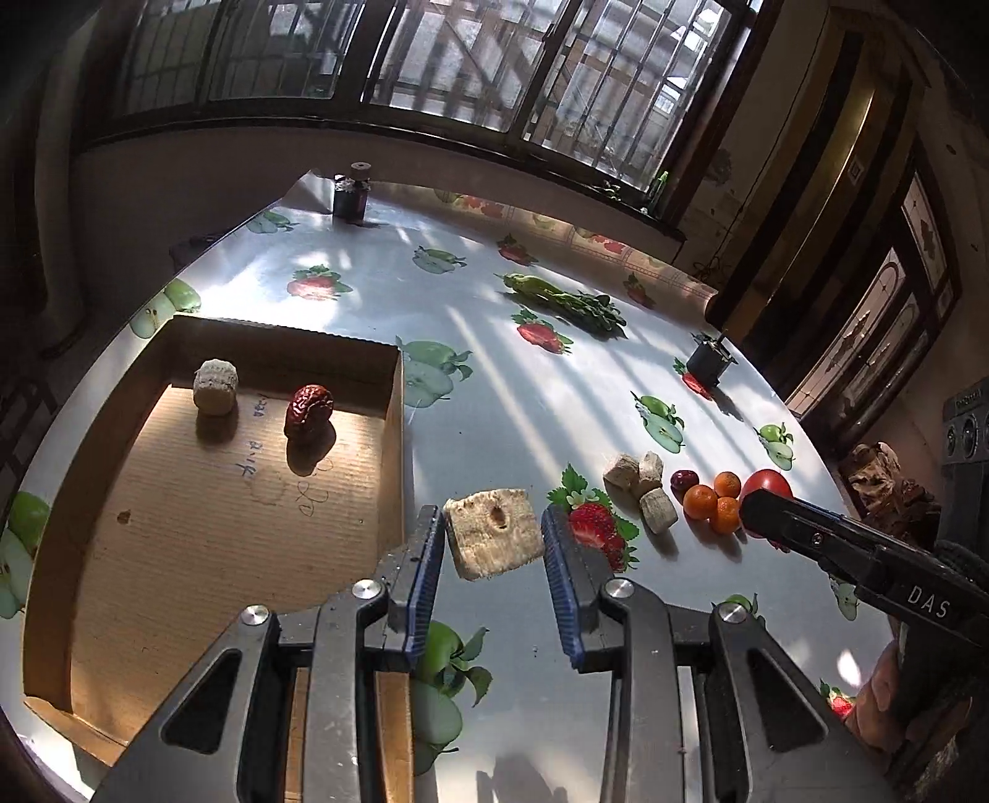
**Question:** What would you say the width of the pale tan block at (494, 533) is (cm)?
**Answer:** That'd be about 2.9 cm.

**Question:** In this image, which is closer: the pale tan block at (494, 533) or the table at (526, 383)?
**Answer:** The pale tan block is closest.

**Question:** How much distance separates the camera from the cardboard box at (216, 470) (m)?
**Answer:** The camera is 0.192 m from the cardboard box at (216, 470).

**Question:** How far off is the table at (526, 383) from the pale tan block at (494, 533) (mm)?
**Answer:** Somewhere around 267 mm.

